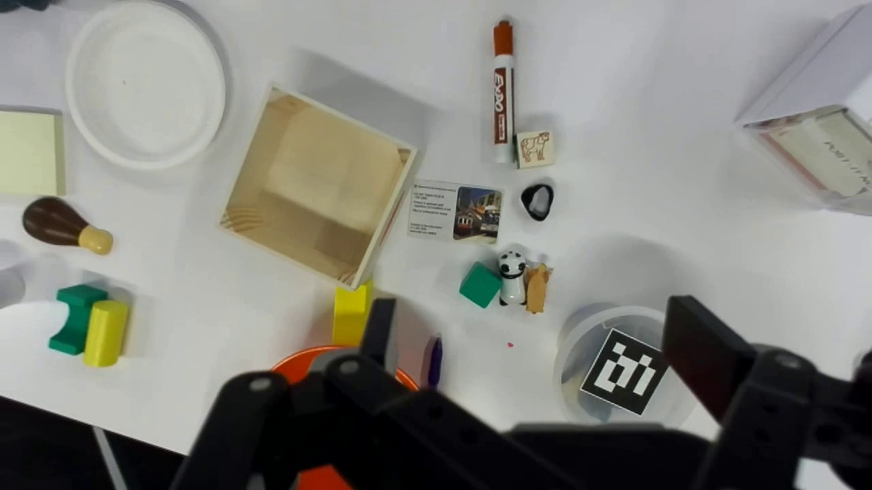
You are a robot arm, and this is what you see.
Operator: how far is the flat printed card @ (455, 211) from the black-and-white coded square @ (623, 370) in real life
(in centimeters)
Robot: About 20.2 centimeters.
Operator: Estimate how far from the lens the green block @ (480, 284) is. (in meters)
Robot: It's about 0.457 meters away.
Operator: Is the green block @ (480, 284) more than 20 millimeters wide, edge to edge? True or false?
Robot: True.
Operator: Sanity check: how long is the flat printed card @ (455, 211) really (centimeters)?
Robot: Maybe 8.5 centimeters.
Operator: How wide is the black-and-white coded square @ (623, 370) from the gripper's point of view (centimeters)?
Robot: Just about 5.7 centimeters.
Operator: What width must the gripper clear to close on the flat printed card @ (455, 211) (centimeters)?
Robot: Close to 5.1 centimeters.
